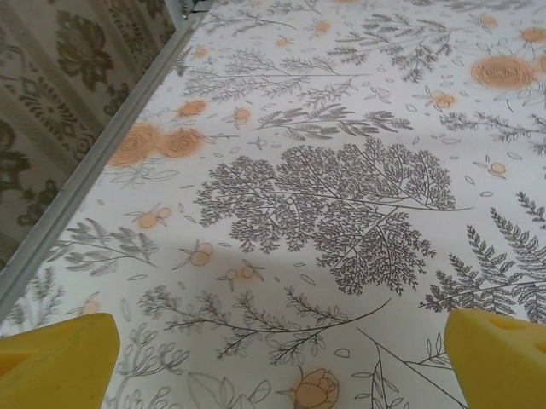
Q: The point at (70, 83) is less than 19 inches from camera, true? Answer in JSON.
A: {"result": true}
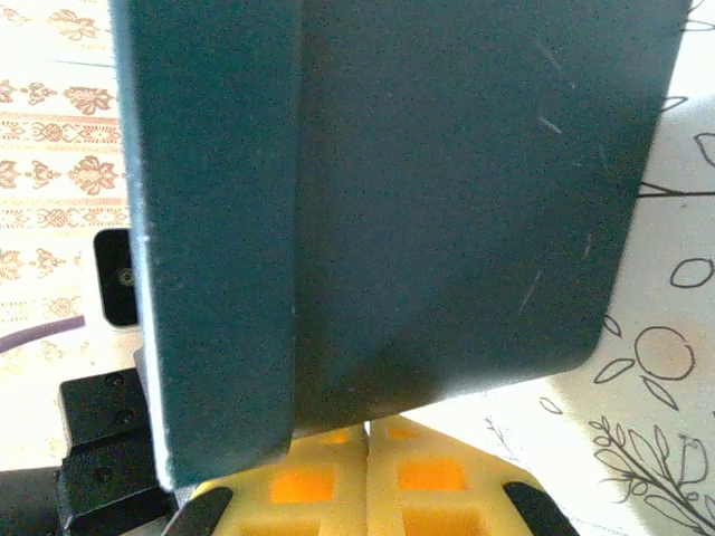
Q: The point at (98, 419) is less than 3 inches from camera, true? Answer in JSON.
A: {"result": false}
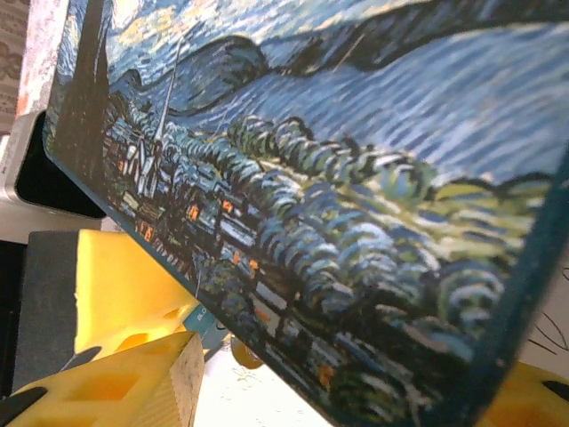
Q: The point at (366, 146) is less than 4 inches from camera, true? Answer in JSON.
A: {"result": true}
